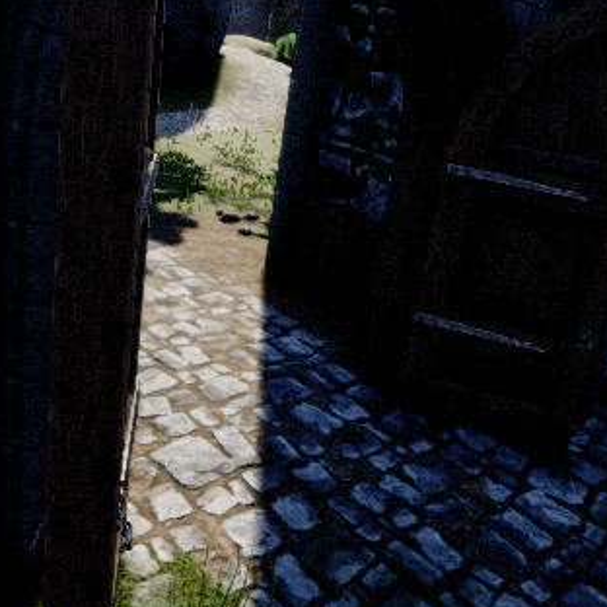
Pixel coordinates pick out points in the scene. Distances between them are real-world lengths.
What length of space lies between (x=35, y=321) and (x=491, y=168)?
3.15 metres

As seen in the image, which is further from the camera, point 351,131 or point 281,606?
point 351,131

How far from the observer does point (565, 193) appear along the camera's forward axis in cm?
423

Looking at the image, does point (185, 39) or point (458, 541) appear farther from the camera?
point (185, 39)

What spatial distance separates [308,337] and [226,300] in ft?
3.76

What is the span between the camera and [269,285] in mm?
7647

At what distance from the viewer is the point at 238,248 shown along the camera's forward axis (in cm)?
885

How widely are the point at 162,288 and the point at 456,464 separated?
3845 millimetres

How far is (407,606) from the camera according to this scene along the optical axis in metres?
3.41

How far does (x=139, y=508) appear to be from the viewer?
12.6 feet

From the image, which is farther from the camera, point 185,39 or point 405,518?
point 185,39

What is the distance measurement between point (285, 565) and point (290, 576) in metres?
0.09

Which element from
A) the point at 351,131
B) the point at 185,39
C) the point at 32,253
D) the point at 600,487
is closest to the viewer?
the point at 32,253

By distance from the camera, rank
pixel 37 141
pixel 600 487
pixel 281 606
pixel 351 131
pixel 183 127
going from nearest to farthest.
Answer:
pixel 37 141
pixel 281 606
pixel 600 487
pixel 351 131
pixel 183 127

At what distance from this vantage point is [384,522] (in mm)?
3989

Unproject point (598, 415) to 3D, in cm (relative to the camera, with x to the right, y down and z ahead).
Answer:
(264, 99, 543)

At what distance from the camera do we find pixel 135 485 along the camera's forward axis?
4027mm

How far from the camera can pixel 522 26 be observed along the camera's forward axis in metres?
4.66

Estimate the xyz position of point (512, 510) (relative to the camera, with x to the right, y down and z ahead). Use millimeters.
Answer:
(1438, 1399, 4245)

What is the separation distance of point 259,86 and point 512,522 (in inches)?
1013

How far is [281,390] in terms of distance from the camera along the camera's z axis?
534 cm

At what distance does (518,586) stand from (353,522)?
102 cm

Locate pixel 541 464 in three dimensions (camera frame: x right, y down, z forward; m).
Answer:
(1.86, 1.23, 4.78)
